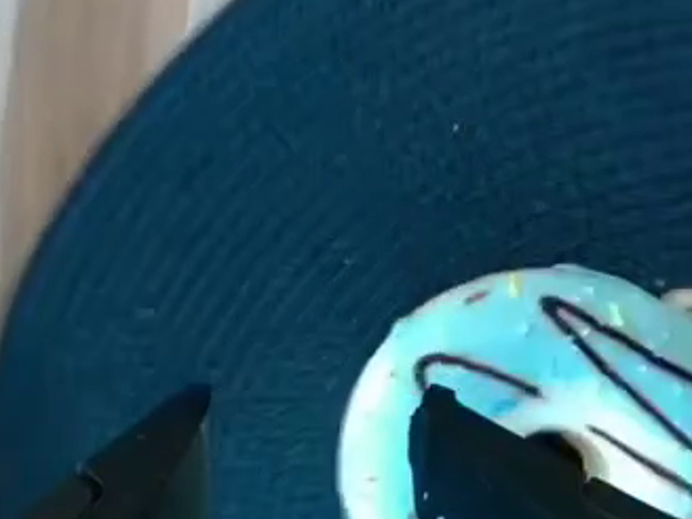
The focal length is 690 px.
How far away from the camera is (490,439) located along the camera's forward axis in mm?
87

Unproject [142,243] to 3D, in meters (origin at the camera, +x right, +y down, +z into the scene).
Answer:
(-0.050, -0.004, 0.162)

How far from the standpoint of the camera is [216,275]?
0.528 ft

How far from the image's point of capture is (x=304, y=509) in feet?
0.51

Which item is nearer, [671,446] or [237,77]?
[671,446]

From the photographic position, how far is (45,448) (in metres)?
0.16

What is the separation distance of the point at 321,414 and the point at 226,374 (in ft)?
0.08

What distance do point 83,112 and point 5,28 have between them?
31 mm

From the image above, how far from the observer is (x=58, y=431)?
0.16 metres

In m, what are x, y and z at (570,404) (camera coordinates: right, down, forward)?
(0.039, 0.026, 0.126)

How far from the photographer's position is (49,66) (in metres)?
0.17

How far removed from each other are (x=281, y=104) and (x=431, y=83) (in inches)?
1.38

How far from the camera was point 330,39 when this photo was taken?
0.17 meters

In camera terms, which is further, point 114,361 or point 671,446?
point 114,361

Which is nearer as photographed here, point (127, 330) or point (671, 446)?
point (671, 446)

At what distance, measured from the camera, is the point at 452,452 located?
8.8 cm

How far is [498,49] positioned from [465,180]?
0.03m
